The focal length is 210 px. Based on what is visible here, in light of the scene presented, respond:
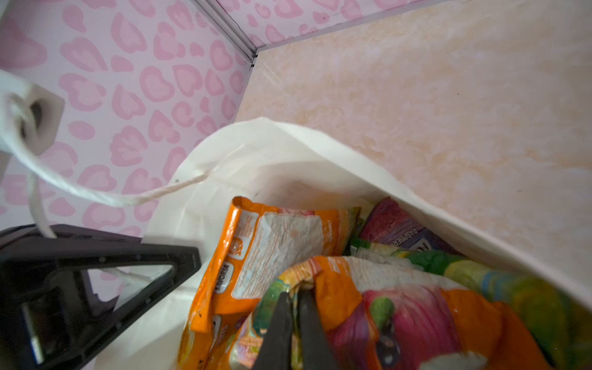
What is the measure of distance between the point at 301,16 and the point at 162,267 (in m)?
0.55

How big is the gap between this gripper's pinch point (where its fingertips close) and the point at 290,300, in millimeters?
13

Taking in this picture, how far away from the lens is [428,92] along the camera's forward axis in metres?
0.30

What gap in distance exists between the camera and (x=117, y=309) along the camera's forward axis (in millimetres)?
118

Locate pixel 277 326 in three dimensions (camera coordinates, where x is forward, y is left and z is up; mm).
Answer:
(70, 6, -45)

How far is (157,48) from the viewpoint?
473mm

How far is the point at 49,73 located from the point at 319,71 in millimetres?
492

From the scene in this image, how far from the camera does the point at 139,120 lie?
0.48m

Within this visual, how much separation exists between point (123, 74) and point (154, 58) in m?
0.07

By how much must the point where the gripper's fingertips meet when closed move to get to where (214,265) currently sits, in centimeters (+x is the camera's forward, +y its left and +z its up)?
(1.5, 4.1, 1.1)

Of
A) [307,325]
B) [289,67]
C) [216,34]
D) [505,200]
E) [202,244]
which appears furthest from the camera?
[216,34]

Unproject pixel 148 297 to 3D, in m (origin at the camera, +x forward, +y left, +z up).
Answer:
(0.127, 0.089, -0.064)

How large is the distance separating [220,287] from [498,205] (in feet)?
0.95

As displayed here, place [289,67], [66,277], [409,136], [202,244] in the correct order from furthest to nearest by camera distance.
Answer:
1. [289,67]
2. [409,136]
3. [202,244]
4. [66,277]

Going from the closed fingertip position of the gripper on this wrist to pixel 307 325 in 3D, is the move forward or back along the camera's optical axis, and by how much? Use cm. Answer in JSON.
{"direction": "back", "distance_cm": 2.4}

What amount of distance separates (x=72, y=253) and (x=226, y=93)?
60.2 cm

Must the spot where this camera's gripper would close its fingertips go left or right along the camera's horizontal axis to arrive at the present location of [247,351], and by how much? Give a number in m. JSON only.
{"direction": "left", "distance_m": 0.020}

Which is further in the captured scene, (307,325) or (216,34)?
(216,34)

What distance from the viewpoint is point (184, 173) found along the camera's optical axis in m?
0.13

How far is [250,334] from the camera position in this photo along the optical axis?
9.3cm

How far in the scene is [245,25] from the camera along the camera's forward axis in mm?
558

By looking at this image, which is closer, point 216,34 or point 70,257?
point 70,257

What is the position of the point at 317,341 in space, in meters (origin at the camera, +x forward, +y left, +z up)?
(0.066, -0.007, -0.046)

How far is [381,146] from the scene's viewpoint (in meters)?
0.32

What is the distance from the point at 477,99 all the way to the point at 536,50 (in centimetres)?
7.1

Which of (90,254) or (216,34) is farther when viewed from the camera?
(216,34)

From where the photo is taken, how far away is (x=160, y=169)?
1.739ft
